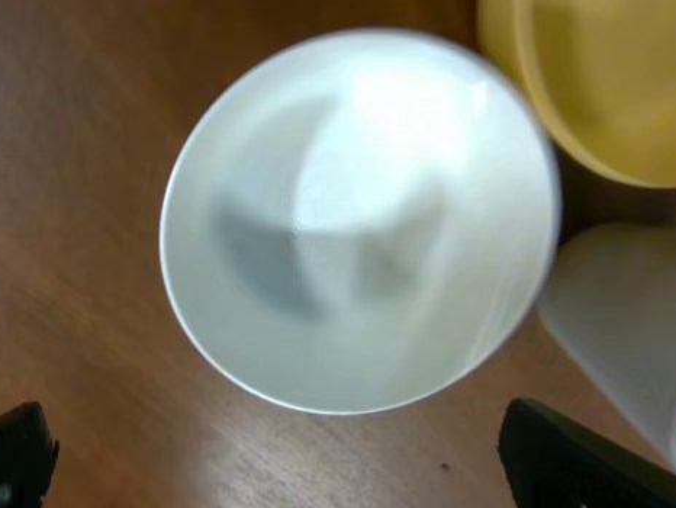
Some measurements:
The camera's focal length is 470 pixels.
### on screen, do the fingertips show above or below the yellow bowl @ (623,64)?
below

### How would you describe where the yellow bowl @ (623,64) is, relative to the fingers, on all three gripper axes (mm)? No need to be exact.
right: 127 millimeters; up: 61 millimeters; forward: 117 millimeters

